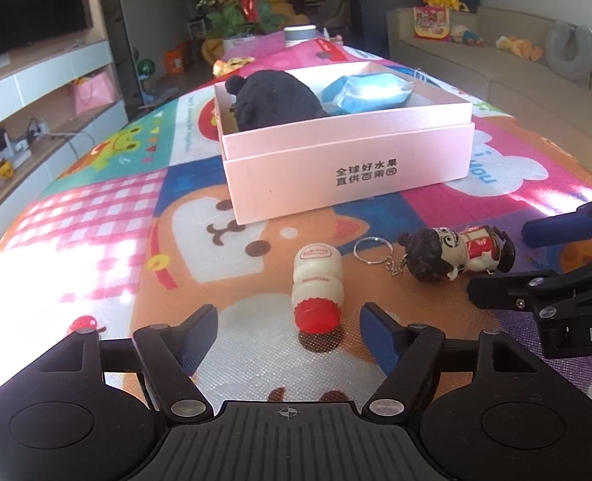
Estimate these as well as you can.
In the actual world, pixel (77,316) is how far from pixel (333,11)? 4632 millimetres
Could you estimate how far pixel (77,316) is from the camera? 182 millimetres
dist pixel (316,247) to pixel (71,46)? 2551 millimetres
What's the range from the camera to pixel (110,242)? 239 millimetres
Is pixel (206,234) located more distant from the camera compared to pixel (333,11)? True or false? False
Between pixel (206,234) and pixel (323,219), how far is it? 85 millimetres
